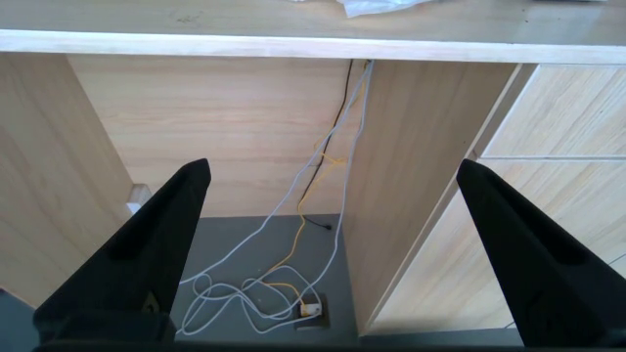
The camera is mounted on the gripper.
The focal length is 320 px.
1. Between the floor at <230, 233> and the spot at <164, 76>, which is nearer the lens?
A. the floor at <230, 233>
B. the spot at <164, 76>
B
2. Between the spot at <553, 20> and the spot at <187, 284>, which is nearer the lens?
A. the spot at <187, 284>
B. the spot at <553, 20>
B
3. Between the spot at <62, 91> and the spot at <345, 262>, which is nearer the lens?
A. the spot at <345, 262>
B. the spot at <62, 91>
B
